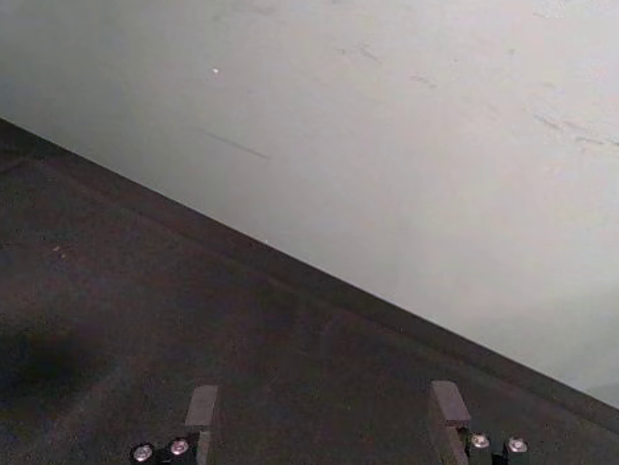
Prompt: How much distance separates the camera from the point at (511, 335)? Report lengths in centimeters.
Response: 74.5 centimeters

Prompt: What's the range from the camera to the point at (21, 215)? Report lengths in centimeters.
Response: 36.9 centimeters

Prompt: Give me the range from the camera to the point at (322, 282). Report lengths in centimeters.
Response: 42.0 centimeters

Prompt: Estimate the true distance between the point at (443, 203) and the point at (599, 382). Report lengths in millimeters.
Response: 332 millimeters

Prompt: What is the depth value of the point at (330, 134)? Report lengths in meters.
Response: 0.699 meters

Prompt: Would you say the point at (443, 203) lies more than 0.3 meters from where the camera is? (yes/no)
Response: yes

